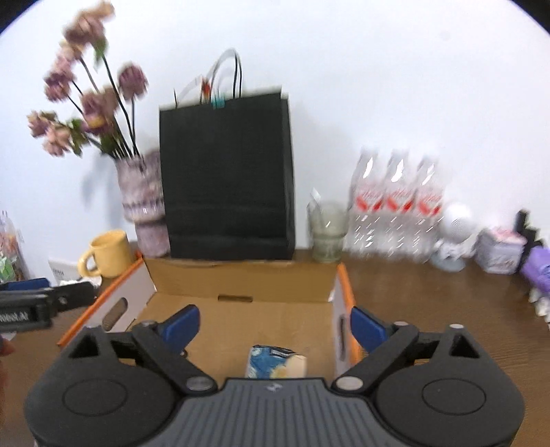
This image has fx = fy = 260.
What depth would a depth sensor at the camera report for the point at (254, 274)? Report lengths in cm. A rough figure will do.
38 centimeters
What depth would a depth sensor at the camera report for the point at (360, 86)? Report lengths in cm. A rough figure will do.
41 centimeters
What depth would a depth sensor at the camera report for the point at (253, 224)? Report lengths in cm. A rough figure will do.
46 centimeters
What depth would a depth sensor at the camera report for the point at (150, 289)? Report lengths in cm. A rough figure will do.
41 centimeters
What depth would a depth sensor at the camera report for the point at (460, 86)? Report lengths in cm. A rough figure will do.
34 centimeters
What depth would a depth sensor at the camera report for the point at (426, 67)? Report lengths in cm. A rough figure will do.
35 centimeters
